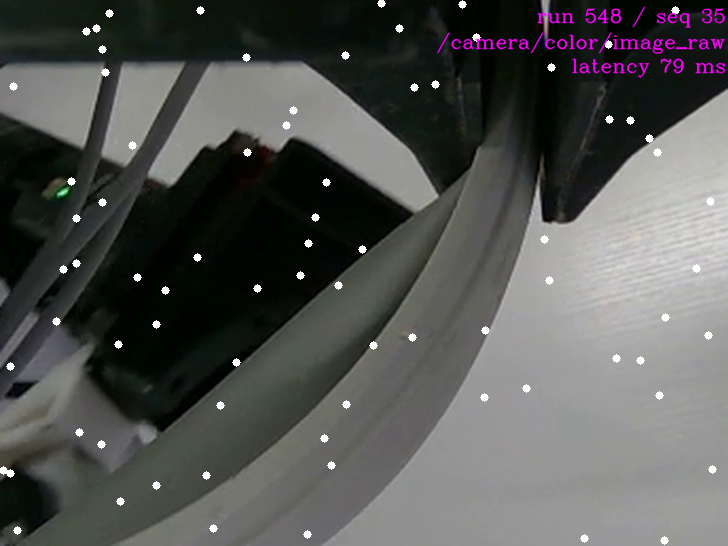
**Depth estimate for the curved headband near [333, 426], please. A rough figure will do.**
Around 100 millimetres

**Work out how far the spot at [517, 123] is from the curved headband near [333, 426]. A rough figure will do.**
Around 45 millimetres

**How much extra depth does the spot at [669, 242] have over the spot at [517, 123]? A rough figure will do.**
Around 329 millimetres

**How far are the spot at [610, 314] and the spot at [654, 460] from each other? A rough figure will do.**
Around 101 millimetres

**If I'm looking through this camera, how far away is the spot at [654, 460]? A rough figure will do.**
Around 492 millimetres

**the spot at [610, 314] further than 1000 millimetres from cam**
No

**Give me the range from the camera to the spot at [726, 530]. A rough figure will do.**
Around 480 millimetres

